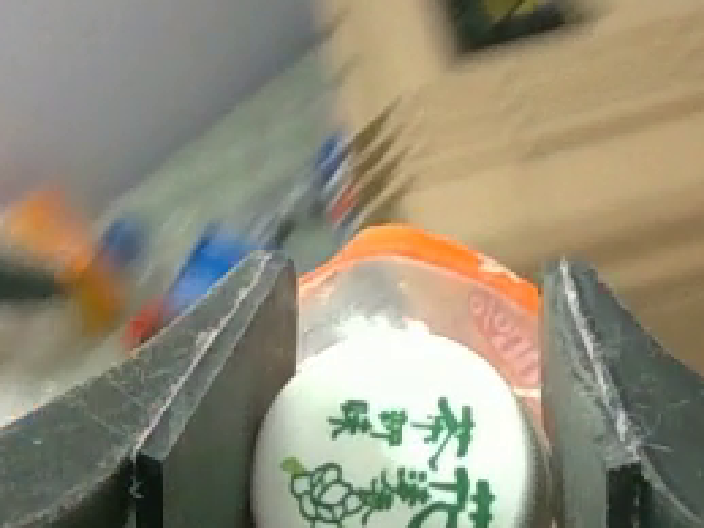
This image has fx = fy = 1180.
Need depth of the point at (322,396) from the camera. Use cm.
Around 11.5 cm.
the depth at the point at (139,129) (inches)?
About 37.0 in from the camera.
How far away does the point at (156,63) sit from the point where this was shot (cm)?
About 92.5 cm.
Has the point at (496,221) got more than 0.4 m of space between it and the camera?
Yes
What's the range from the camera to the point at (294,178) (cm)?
Estimated at 88.1 cm.
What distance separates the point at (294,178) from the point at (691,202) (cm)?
Approximately 44.9 cm.
